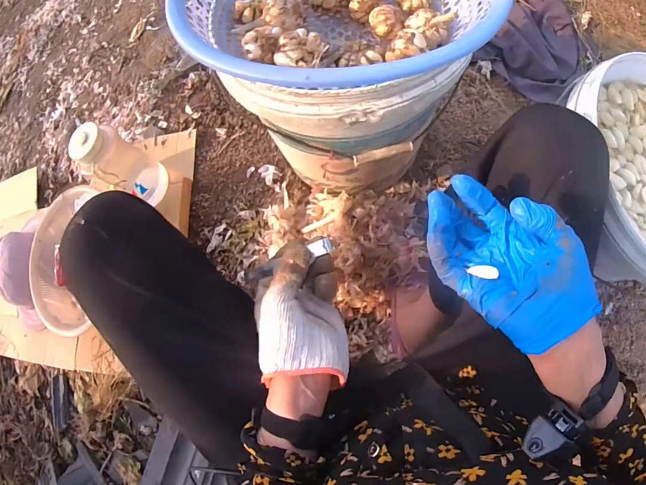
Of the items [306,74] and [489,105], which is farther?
[489,105]

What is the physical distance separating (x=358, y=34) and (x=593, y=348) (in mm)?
407

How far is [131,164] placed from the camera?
2.084ft

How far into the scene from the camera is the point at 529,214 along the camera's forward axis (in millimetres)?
226

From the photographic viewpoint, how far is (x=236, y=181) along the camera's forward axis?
73.2 cm

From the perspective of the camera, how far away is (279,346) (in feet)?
1.037

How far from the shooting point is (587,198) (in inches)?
10.22

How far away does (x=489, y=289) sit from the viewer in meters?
0.249

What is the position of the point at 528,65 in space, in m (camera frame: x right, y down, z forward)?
(0.426, -0.393, 0.647)

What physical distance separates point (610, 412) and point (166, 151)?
0.849 metres

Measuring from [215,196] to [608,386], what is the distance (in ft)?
2.350

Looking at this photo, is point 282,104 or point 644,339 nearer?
point 282,104

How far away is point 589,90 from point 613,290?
0.502 metres

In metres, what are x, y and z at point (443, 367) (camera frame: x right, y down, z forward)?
(0.126, 0.137, 0.371)

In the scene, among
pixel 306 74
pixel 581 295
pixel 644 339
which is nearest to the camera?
pixel 581 295

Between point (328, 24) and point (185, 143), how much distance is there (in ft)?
1.477

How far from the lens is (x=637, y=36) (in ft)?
2.266

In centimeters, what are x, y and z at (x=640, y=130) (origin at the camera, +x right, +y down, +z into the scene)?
(41.6, -15.9, 34.5)

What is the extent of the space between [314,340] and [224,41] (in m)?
0.333

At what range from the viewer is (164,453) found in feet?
1.894

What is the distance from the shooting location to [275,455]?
0.972ft

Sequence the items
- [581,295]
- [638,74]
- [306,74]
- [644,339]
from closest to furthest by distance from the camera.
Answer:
[581,295] < [306,74] < [638,74] < [644,339]

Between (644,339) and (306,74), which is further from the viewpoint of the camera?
(644,339)
